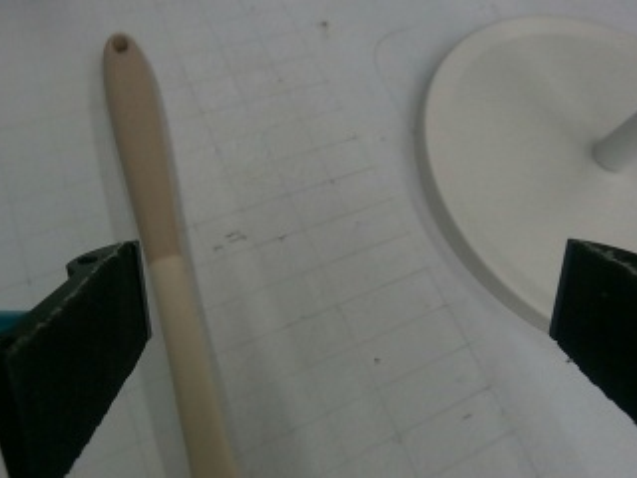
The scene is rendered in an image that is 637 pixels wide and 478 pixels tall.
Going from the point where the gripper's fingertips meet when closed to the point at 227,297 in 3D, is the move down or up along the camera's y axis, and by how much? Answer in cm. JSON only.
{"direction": "down", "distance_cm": 1.9}

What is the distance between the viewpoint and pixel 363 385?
181 millimetres

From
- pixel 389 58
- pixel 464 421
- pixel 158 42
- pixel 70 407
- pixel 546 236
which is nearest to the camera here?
pixel 70 407

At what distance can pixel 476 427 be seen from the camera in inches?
7.19

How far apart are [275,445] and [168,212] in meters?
0.104

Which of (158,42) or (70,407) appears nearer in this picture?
(70,407)

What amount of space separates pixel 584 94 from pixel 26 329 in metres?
0.291

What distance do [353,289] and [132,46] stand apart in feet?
0.539

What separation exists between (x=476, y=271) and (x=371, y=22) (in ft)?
0.542

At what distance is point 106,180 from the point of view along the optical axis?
19.8 centimetres

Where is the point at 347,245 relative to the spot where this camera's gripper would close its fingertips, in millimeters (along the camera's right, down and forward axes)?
(9, -3, 93)

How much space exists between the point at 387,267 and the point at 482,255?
44 mm

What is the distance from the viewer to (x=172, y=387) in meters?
0.169

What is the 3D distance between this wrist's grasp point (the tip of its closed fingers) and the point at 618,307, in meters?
0.060

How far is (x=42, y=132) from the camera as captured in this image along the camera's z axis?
0.662 feet

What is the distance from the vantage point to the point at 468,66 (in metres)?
0.248

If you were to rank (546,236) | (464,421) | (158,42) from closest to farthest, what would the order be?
(464,421) → (546,236) → (158,42)

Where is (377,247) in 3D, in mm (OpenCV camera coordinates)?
(28, 4, 207)

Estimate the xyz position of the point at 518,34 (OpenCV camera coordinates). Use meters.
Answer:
(0.121, -0.124, 0.266)

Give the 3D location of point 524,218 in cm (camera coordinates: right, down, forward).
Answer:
(9.9, -1.0, 21.2)

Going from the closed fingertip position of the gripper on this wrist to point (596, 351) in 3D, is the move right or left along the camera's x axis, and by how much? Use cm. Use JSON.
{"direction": "right", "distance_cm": 4.9}

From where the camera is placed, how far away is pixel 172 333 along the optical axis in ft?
0.550

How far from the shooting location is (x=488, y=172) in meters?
0.220

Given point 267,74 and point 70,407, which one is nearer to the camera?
point 70,407

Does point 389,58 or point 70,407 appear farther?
point 389,58

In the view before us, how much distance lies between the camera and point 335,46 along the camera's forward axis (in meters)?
0.254

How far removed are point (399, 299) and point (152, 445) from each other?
118 millimetres
